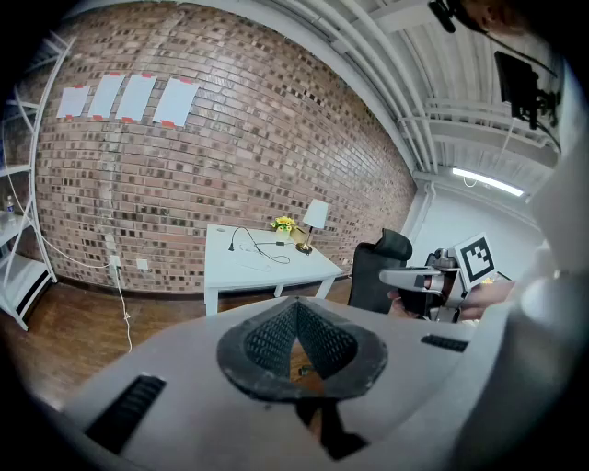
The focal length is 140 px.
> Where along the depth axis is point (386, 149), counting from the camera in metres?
1.627 m
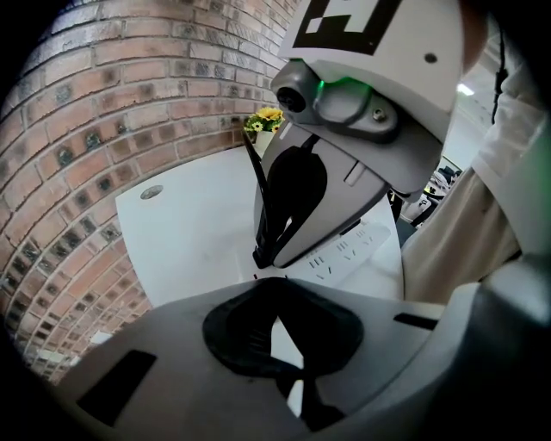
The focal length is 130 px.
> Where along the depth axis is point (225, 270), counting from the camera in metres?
0.142 m
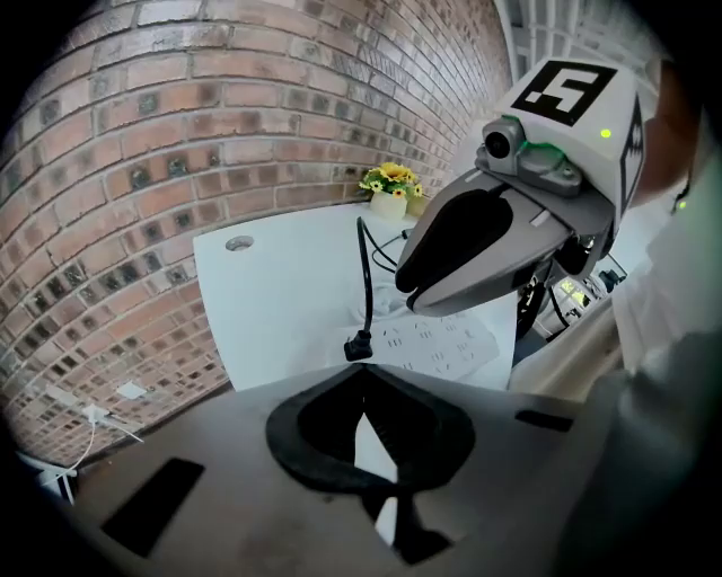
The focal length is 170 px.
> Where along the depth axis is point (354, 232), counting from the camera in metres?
0.420 m
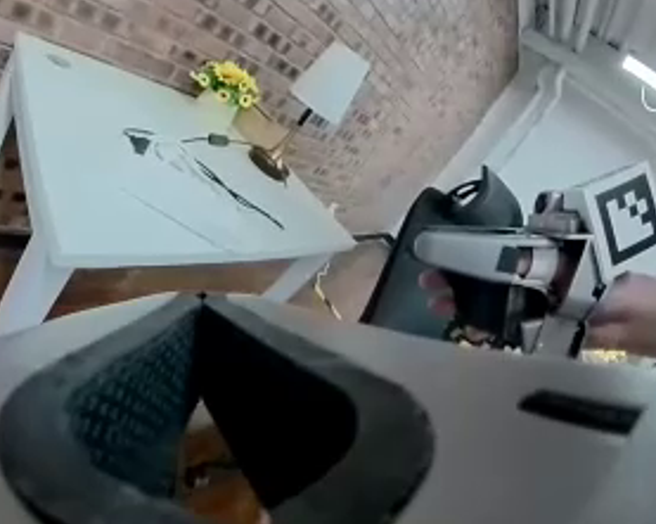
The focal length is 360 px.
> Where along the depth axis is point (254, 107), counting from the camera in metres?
0.988 m
